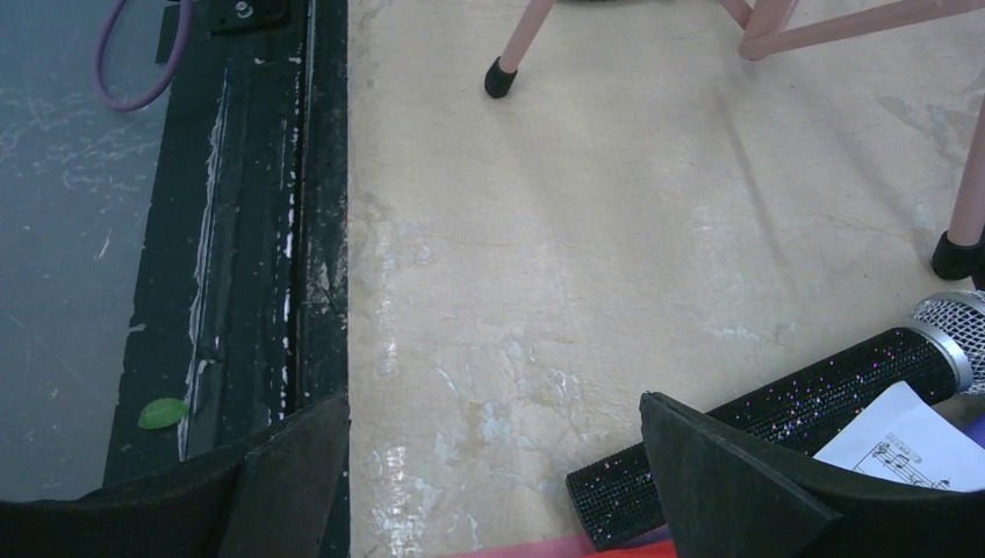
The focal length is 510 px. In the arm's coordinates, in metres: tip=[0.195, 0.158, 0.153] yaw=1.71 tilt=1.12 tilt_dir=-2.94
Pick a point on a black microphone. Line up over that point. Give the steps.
Black microphone: at (795, 413)
Going straight down, the gripper lands at: (529, 445)
Gap right in the image ≈ 0.129 m
Gap up in the image ≈ 0.009 m
Image right, in the arm's axes = (cos(yaw), sin(yaw)) = (cos(1.71), sin(1.71)) = (-0.139, 0.990)
Image up, in the arm's axes = (-sin(yaw), cos(yaw)) = (-0.990, -0.139)
Move = gap right × image right + gap up × image up = 0.129 × (-0.139, 0.990) + 0.009 × (-0.990, -0.139) = (-0.027, 0.126) m
New position = tip + move = (0.195, 0.158) + (-0.027, 0.126) = (0.168, 0.284) m
Length of the move = √((-0.027)² + 0.126²) = 0.129 m
Lined up before the move (within 0.02 m)? 0.129 ≥ 0.02, so no
